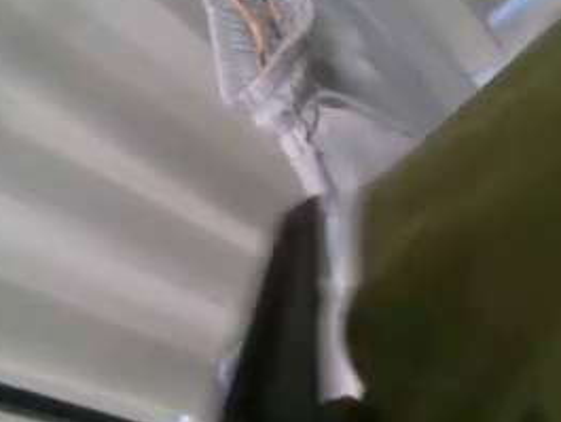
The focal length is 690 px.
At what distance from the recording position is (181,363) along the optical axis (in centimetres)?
144.0

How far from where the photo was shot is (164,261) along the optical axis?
1.293m

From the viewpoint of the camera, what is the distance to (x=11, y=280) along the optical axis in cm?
114.6

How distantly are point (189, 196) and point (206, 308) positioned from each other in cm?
27.2

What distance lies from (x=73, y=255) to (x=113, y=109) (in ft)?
0.886

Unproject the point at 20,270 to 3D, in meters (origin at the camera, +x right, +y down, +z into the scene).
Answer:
(-0.437, 0.100, 1.147)

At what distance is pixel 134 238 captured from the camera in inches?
48.68

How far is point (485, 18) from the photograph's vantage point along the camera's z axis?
1.436 meters

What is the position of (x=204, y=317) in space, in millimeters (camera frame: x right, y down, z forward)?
(-159, 221, 1417)

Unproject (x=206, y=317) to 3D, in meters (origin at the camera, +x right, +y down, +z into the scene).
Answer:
(-0.154, 0.221, 1.417)

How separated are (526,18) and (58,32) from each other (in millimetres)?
954

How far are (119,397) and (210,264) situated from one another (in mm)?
327

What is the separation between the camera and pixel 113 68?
107.2 centimetres

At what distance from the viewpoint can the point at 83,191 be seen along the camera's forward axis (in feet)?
3.748

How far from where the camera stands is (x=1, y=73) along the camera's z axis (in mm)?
989

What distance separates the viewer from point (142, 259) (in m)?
1.267
